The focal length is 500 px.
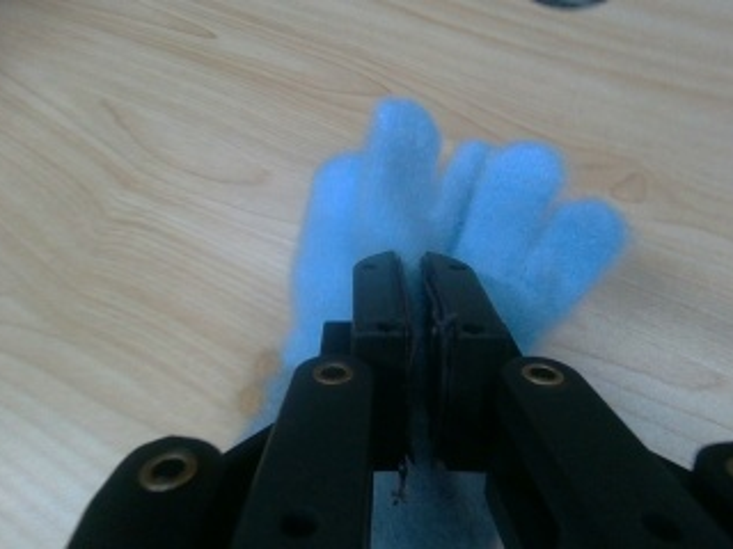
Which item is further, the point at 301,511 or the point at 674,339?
the point at 674,339

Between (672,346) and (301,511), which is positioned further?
(672,346)

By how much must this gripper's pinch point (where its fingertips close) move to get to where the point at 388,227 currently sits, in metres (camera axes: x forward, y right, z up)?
(0.039, -0.001, 0.021)

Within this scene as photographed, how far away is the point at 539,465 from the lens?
61mm

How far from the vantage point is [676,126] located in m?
0.197

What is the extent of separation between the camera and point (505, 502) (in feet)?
0.242

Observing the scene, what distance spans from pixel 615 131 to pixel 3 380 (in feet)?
0.824

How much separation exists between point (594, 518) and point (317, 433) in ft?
0.104

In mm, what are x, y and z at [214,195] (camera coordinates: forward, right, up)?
(204, -63, 33)

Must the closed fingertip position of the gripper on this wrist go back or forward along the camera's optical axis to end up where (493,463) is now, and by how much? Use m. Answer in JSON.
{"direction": "back", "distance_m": 0.033}

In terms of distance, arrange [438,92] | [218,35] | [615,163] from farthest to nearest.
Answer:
[218,35] > [438,92] > [615,163]

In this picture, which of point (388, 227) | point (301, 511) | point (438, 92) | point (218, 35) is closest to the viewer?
point (301, 511)

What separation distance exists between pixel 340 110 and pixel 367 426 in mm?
178

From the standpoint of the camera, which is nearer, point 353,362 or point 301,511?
point 301,511

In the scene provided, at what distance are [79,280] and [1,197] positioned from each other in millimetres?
63

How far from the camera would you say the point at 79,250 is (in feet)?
0.651

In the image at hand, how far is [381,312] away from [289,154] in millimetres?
138

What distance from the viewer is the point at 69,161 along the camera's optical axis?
0.219 metres

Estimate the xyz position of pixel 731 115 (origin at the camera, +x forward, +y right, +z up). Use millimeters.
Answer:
(197, 144, 63)

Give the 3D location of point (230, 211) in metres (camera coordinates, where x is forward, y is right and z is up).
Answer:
(0.199, -0.055, 0.025)

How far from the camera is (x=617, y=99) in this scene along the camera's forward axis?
0.205m

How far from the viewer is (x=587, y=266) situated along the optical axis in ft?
0.477

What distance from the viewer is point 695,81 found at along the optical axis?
0.206 m

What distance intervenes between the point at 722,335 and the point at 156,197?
8.40 inches

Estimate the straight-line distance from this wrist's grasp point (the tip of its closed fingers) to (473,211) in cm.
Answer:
5.7

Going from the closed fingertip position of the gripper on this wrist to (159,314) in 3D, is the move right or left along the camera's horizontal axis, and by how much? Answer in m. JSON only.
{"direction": "left", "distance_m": 0.084}

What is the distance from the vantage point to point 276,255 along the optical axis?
0.189 meters
